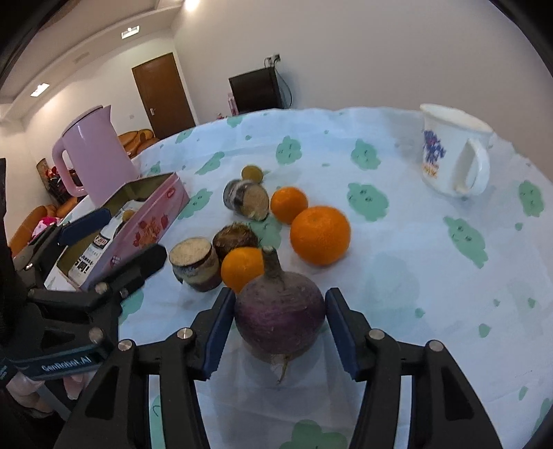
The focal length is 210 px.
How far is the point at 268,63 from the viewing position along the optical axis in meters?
1.365

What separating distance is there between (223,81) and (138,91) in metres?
2.160

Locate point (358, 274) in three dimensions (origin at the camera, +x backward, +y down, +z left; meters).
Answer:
(-0.151, 0.028, -0.060)

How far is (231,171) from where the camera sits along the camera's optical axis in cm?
32.0

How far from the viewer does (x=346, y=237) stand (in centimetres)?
14.9

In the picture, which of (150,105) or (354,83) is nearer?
(354,83)

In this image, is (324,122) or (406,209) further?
(324,122)

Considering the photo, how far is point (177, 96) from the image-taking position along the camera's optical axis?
3.104 metres

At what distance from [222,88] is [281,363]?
3009 millimetres

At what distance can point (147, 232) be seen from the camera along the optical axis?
21.1 centimetres

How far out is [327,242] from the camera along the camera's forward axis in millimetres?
145

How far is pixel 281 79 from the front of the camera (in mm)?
1393

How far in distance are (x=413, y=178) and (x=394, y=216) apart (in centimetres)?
9.5

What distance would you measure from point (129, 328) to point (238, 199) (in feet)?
0.545

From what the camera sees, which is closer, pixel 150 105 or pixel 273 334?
pixel 273 334

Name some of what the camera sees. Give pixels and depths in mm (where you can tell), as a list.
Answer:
- brown root (236, 239): 174 mm
- white printed mug (453, 152)
- purple turnip (281, 315): 95 mm
- small brown fruit (251, 172): 267 mm

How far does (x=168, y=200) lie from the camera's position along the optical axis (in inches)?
9.54

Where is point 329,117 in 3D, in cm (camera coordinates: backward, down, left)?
(-30.6, -20.0, -8.4)
